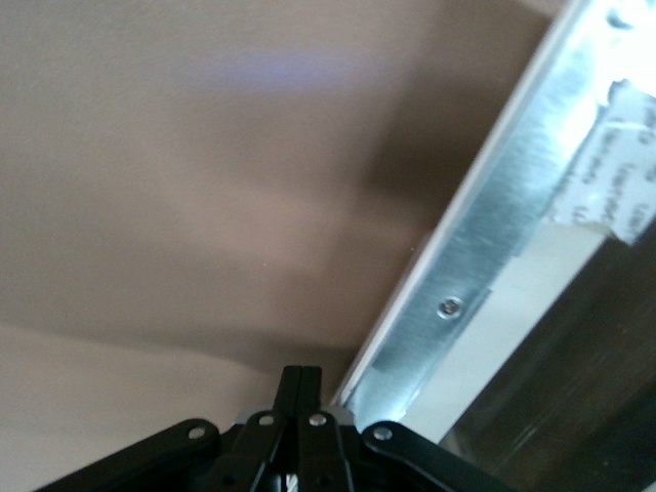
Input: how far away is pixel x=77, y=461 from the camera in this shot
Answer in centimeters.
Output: 19.6
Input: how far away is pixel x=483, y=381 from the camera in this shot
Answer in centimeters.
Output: 12.2
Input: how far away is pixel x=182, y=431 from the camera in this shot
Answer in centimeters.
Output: 10.0
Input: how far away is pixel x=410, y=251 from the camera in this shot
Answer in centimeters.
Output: 14.0
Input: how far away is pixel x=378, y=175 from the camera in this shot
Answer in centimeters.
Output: 12.7
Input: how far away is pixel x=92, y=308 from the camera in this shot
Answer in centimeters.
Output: 15.1
